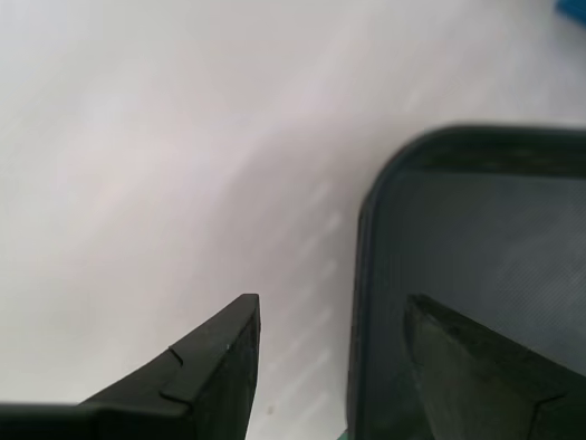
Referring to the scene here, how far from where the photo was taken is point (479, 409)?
0.228 ft

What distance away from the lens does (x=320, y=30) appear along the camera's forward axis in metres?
0.182

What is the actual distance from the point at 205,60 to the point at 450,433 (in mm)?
161

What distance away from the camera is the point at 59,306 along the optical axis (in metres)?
0.192

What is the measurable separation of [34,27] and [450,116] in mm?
180

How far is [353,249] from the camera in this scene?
18.2 cm

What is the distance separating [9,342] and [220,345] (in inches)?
6.85

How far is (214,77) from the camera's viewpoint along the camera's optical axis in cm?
18.3

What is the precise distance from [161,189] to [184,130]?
26mm

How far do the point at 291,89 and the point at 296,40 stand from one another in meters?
0.020

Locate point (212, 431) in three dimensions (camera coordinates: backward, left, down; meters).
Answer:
(-0.062, 0.012, 0.031)

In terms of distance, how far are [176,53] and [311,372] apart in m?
0.145

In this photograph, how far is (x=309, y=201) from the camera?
7.12 inches

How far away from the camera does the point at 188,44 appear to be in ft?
0.594

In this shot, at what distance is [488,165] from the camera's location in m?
0.181

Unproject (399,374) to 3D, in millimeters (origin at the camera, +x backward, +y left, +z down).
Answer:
(-186, -46, 67)

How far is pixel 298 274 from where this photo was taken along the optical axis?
0.599ft

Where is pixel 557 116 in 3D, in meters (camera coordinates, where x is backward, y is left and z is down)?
(-0.179, -0.107, -0.042)
